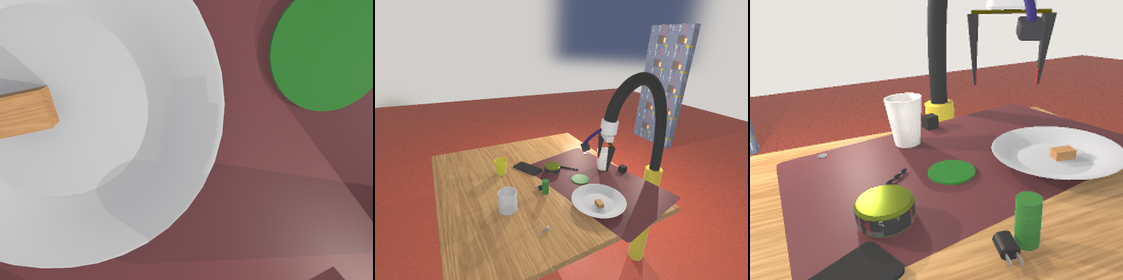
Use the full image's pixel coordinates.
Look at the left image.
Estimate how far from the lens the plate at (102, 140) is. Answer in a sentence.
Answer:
The plate at (102, 140) has a depth from the camera of 23.2 centimeters.
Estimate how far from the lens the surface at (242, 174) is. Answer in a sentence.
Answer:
The surface at (242, 174) has a depth from the camera of 25.7 centimeters.
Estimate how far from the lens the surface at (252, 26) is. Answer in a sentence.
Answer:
The surface at (252, 26) has a depth from the camera of 22.0 centimeters.
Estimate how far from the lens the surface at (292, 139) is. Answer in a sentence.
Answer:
The surface at (292, 139) has a depth from the camera of 25.1 centimeters.
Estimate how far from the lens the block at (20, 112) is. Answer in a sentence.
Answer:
The block at (20, 112) has a depth from the camera of 20.3 centimeters.
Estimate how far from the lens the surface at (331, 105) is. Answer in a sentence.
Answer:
The surface at (331, 105) has a depth from the camera of 24.1 centimeters.
